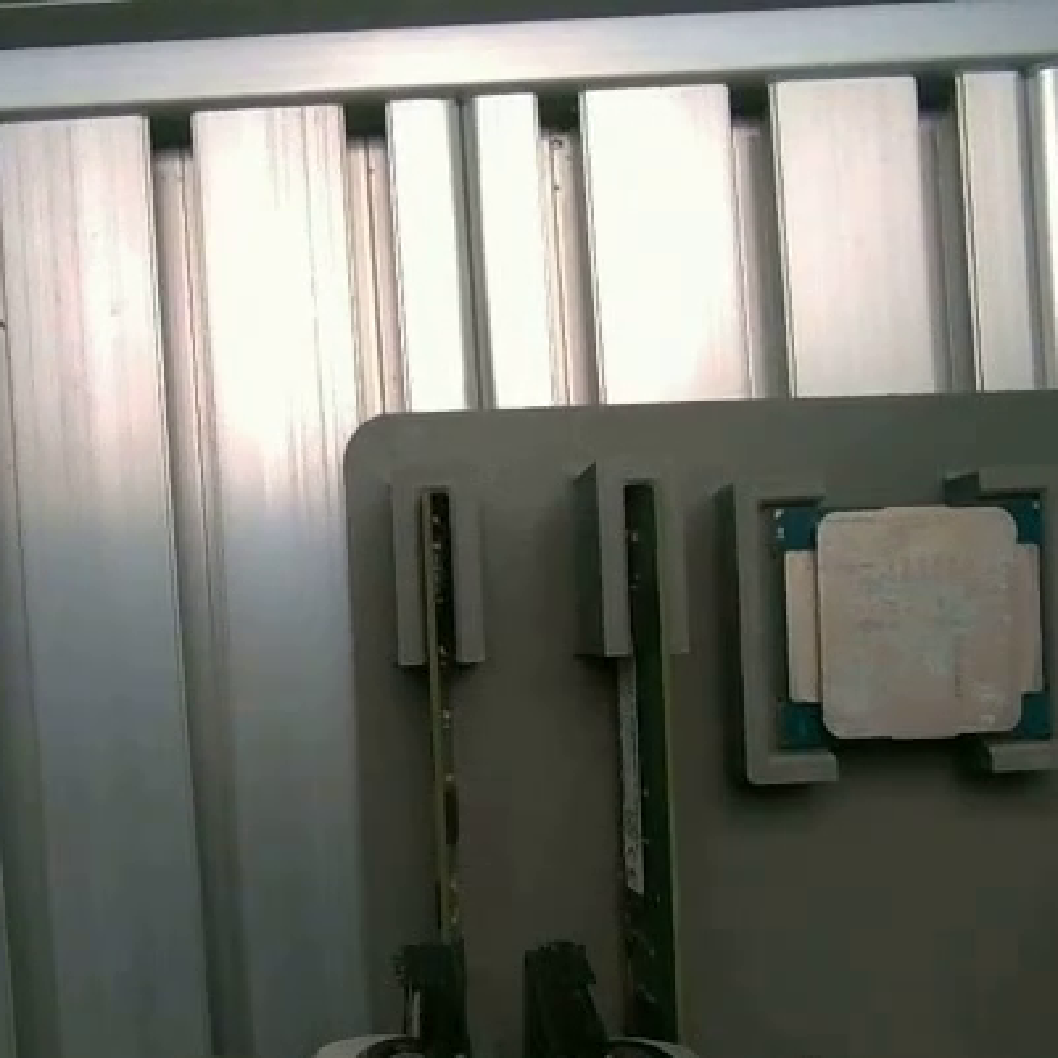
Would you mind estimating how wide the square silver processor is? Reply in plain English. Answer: About 4.2 cm, judging by the image.
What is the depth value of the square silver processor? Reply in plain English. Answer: Maybe 19.3 cm.
